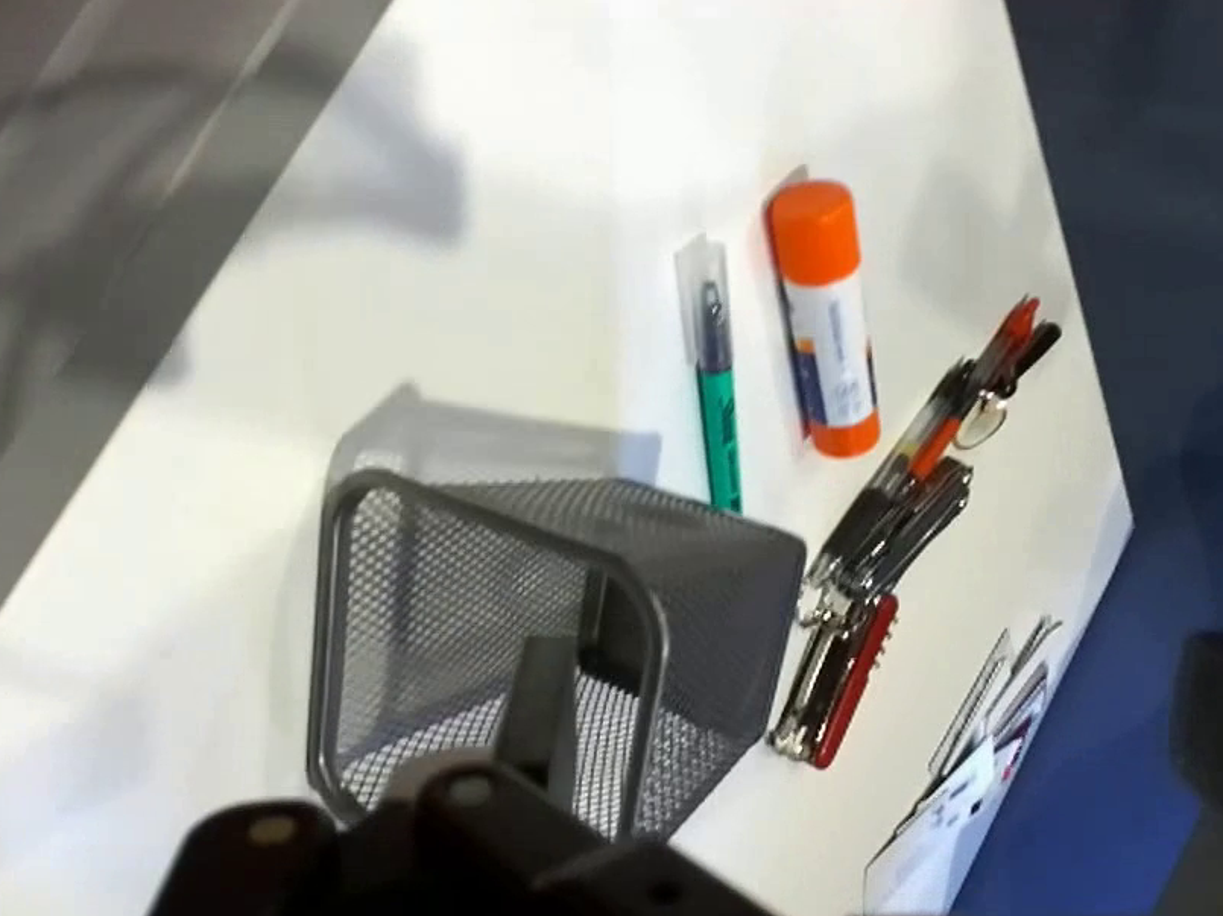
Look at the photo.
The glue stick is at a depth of 14 in.
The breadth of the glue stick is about 1 in.
